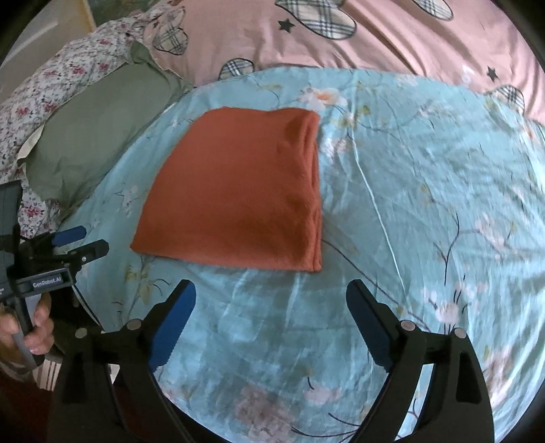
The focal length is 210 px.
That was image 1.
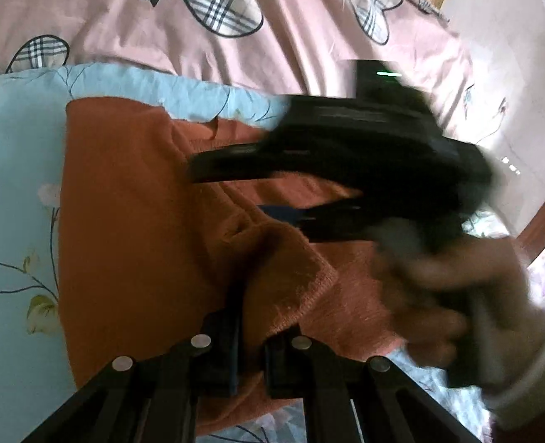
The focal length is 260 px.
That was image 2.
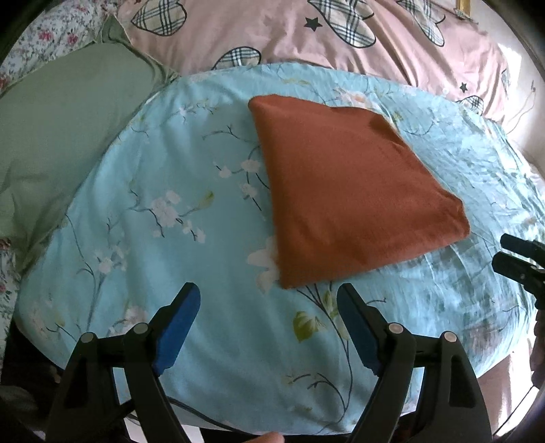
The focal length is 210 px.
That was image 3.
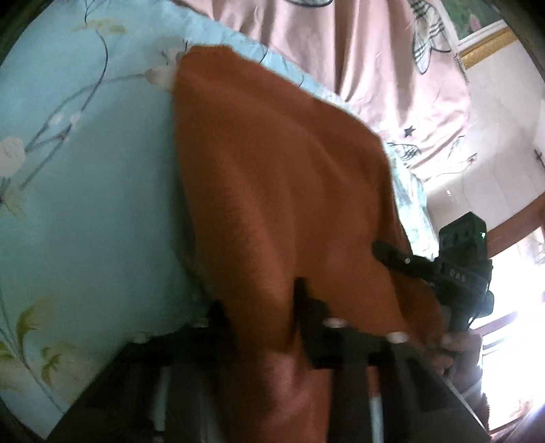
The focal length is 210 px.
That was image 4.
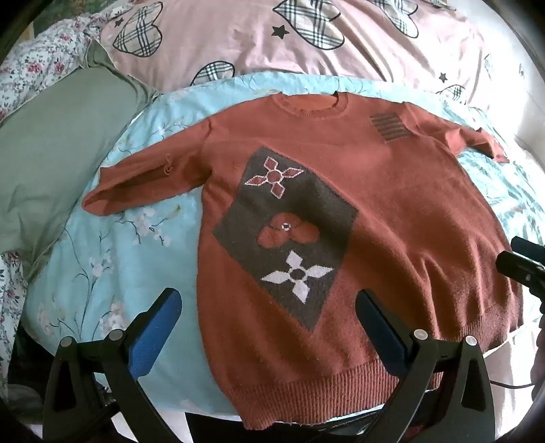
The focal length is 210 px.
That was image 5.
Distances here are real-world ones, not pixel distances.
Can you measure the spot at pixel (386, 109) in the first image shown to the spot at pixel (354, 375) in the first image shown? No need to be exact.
413 millimetres

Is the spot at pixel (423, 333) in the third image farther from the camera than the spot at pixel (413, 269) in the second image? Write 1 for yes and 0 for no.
1

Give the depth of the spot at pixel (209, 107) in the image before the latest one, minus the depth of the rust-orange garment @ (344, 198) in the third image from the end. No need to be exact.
-87 millimetres

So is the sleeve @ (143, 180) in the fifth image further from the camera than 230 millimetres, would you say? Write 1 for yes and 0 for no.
1

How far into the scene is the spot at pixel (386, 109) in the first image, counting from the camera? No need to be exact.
309 millimetres

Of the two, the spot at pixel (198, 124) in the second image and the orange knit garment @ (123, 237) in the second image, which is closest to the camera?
the orange knit garment @ (123, 237) in the second image

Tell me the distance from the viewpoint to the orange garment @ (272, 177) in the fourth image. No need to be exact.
124 millimetres

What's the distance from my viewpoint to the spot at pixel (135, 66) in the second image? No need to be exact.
314 millimetres

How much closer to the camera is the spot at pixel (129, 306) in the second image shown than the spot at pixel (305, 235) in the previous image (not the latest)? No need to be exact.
36 millimetres

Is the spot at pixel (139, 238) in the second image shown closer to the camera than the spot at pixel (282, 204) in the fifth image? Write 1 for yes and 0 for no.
1

